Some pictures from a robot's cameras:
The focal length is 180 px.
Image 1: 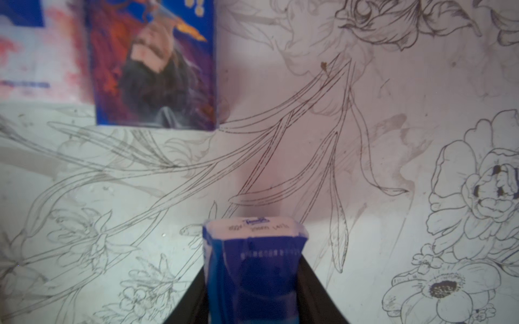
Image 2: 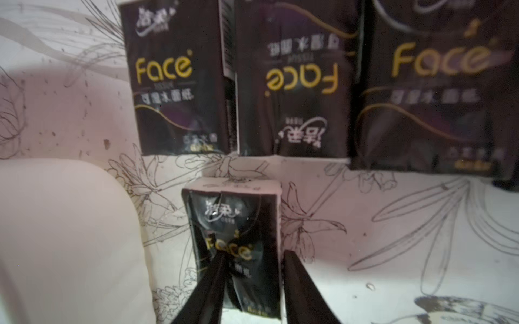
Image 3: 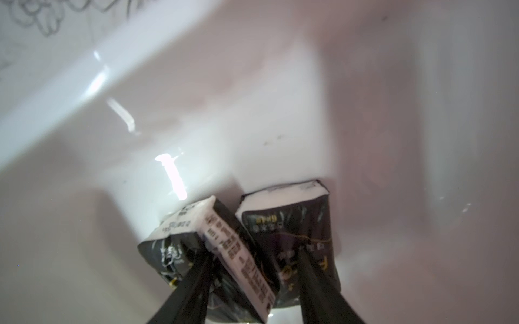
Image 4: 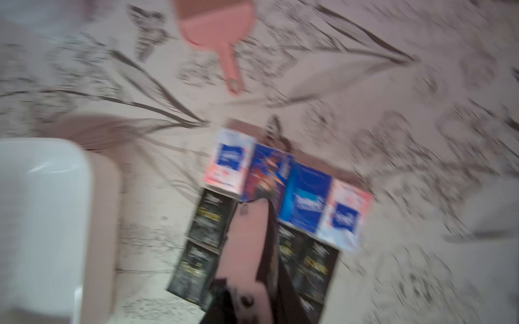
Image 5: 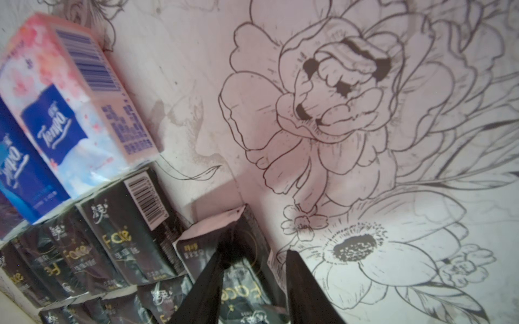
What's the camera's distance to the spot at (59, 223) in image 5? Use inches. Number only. 4.7
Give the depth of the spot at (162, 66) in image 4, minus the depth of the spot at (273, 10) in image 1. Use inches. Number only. 7.3
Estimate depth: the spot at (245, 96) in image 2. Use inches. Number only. 2.8
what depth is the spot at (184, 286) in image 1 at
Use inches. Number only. 4.9
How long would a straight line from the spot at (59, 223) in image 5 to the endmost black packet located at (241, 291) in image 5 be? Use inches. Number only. 5.0
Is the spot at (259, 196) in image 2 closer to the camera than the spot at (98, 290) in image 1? yes
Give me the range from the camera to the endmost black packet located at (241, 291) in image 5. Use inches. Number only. 3.7
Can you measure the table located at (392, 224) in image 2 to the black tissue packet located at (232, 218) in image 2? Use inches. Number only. 3.1
